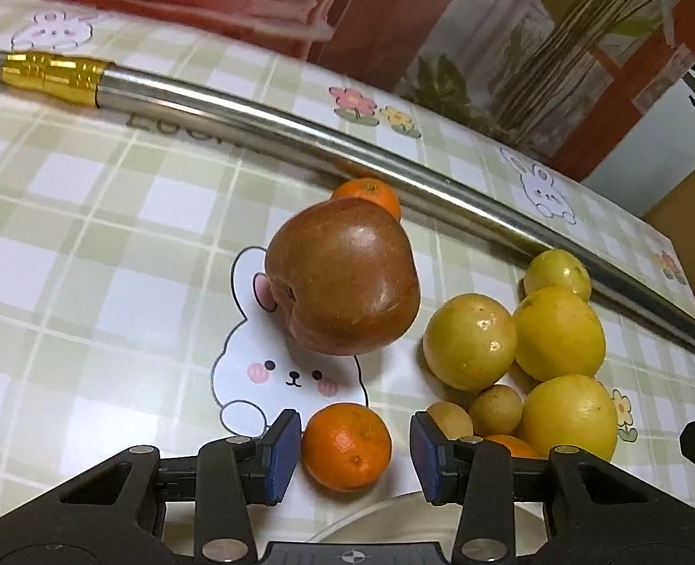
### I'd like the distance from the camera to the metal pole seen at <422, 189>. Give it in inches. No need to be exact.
about 11 inches

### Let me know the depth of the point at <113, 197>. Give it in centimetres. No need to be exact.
about 20 centimetres

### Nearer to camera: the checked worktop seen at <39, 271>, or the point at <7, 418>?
the point at <7, 418>

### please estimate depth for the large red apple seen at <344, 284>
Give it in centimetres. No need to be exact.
about 17 centimetres

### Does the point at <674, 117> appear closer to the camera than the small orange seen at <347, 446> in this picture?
no

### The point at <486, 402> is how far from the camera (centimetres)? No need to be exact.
about 20 centimetres

